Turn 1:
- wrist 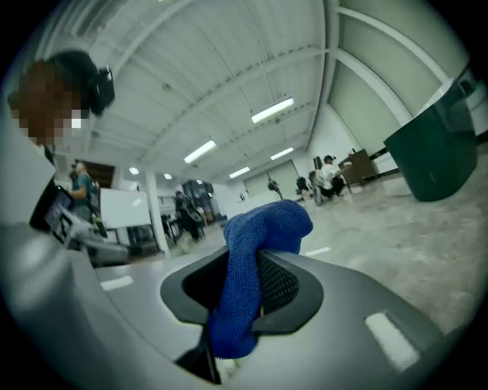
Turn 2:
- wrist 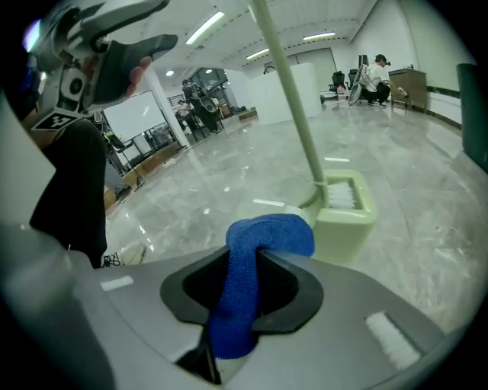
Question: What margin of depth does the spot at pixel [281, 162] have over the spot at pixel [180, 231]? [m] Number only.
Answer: 0.12

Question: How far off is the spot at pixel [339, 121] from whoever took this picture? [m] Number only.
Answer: 0.67

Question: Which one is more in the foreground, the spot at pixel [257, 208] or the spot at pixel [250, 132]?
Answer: spot at pixel [257, 208]

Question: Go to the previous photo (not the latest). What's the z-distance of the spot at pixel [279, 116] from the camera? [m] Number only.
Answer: 3.18

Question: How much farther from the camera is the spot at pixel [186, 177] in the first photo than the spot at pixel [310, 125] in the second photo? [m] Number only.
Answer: 3.71

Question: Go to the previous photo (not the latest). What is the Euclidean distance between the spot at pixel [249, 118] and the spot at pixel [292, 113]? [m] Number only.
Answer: 1.41

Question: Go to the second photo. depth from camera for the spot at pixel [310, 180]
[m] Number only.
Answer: 0.31

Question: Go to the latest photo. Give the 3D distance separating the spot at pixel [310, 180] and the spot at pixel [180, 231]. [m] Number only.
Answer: 0.43

